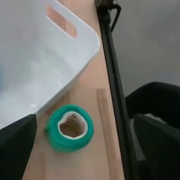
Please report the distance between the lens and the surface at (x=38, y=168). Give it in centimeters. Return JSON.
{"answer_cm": 18.9}
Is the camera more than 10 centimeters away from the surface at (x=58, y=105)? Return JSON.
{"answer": true}
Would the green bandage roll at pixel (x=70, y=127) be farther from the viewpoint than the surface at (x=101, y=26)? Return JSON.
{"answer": false}
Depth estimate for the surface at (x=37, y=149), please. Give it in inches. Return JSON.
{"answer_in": 7.7}
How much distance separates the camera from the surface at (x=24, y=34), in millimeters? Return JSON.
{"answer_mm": 257}
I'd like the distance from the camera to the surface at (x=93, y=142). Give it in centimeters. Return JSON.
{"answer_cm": 22.2}
